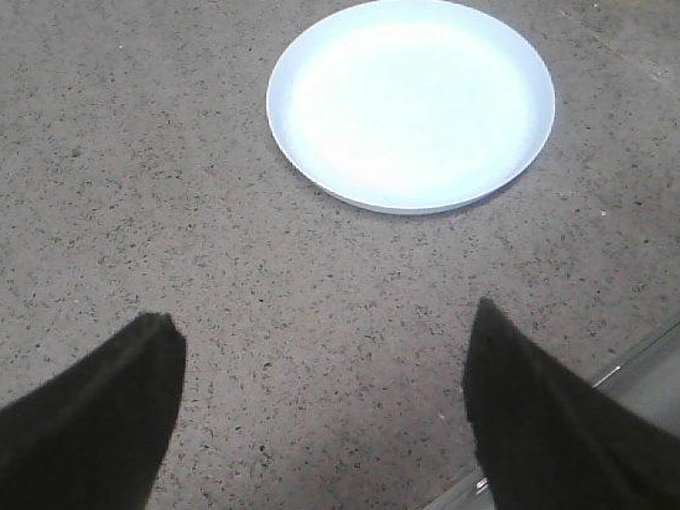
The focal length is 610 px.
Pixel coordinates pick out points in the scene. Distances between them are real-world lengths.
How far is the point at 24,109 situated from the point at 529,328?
36.6 centimetres

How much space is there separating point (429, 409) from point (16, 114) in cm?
34.2

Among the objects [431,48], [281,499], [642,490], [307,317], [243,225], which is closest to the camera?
[642,490]

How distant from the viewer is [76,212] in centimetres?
37.6

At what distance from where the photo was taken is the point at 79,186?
38.6cm

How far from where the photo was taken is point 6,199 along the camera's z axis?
1.258 feet

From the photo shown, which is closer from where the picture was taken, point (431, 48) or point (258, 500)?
point (258, 500)

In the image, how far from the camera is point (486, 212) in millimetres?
363

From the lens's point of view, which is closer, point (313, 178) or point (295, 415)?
point (295, 415)

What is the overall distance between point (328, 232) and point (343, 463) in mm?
130

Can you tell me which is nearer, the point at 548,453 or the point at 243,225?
the point at 548,453

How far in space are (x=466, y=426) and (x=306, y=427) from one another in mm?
78

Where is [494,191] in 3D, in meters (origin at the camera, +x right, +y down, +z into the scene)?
(0.091, -0.038, 0.358)

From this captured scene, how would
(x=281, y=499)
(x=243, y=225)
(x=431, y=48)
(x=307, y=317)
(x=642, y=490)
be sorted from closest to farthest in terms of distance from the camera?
(x=642, y=490), (x=281, y=499), (x=307, y=317), (x=243, y=225), (x=431, y=48)

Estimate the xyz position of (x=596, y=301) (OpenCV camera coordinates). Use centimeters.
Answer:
(13.7, 2.5, 33.3)

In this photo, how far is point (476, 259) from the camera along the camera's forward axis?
34.8 centimetres

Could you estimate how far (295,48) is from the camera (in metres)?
0.415

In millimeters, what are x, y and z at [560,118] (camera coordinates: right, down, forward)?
(143, -89, 396)

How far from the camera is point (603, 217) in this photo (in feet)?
1.176

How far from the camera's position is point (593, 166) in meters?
0.376

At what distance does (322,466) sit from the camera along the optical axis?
0.297m

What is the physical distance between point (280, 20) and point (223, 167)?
0.145 m

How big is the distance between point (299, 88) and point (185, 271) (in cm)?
14.9
